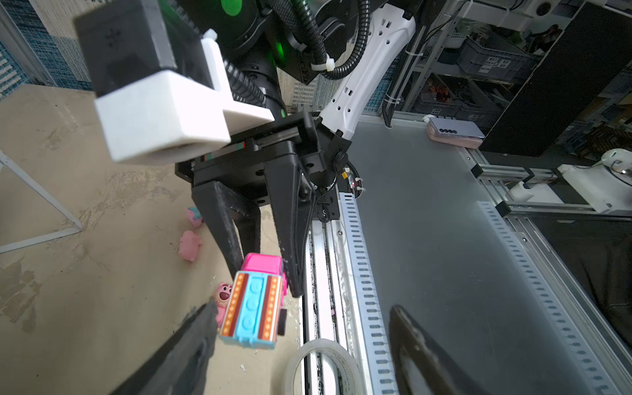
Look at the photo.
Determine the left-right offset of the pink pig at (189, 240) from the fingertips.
18.7 centimetres to the left
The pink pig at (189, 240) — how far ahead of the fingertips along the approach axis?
23.9 centimetres
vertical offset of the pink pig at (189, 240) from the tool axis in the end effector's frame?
15.0 centimetres down
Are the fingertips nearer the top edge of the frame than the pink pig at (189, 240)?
no
